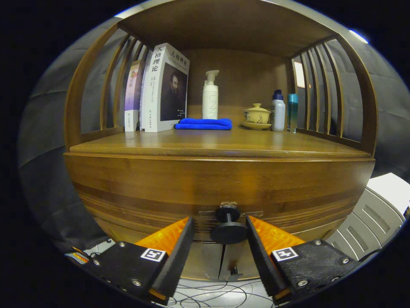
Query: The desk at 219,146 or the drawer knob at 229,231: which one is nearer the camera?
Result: the drawer knob
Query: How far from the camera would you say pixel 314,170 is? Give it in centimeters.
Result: 12.3 centimeters
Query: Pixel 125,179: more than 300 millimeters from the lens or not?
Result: no
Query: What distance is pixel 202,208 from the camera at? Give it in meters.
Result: 0.144 meters
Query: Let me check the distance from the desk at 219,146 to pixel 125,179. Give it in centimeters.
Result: 11.7 centimeters
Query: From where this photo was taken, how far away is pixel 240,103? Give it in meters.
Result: 0.449 meters
